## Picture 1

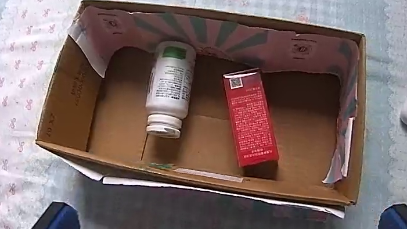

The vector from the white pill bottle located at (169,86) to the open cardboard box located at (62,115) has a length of 127 mm.
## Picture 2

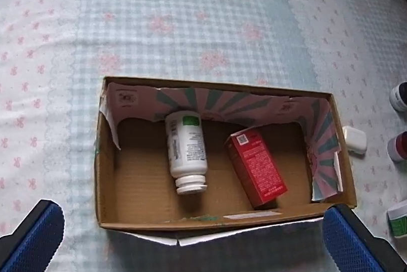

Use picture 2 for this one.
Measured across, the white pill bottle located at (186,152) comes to 49 mm.
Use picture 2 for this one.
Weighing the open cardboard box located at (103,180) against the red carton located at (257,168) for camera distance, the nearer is the open cardboard box.
